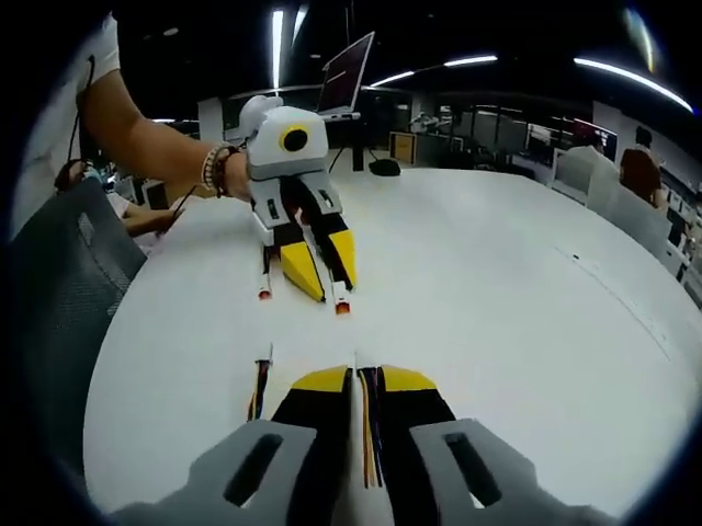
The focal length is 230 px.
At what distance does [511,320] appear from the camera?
15.3cm

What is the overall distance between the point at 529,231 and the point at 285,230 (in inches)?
13.81

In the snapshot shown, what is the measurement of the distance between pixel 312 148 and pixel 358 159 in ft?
1.84

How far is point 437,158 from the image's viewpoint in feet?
13.91

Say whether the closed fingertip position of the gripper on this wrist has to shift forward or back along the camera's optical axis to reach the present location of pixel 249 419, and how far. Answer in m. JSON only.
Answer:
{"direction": "back", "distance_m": 0.031}

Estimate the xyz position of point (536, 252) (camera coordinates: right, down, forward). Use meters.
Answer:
(0.235, -0.019, 0.241)

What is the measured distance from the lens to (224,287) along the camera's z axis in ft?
0.63

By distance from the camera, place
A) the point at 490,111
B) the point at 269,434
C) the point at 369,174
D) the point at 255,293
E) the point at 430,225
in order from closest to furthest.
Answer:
the point at 269,434 → the point at 255,293 → the point at 430,225 → the point at 369,174 → the point at 490,111

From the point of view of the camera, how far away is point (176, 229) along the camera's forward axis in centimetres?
31.8

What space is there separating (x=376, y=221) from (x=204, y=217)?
1.019 ft

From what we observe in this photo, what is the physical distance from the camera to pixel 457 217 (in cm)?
32.2

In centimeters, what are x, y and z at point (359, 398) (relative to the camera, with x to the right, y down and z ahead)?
(0.0, 7.2, 11.3)

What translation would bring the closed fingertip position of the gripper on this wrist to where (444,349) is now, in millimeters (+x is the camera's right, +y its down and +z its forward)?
(45, -2, 11)

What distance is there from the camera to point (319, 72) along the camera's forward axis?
13.098 feet

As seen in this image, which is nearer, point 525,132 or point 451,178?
point 451,178

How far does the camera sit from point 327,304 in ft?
0.58

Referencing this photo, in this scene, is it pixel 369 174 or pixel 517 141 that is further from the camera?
pixel 517 141

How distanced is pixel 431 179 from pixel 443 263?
15.25 inches

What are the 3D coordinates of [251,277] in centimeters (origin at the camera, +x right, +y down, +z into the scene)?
(-10.1, 1.0, 20.4)

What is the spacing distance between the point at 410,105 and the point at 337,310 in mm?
5769

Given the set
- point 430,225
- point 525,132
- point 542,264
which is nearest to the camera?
point 542,264

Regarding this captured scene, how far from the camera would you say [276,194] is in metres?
0.20

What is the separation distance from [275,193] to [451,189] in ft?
1.29

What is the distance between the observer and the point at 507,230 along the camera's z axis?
0.29m

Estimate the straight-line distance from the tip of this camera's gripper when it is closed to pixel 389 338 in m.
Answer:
0.03

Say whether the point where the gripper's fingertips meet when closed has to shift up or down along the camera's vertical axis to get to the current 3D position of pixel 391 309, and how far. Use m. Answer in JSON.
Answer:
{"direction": "up", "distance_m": 0.024}

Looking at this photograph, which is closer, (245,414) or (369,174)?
(245,414)
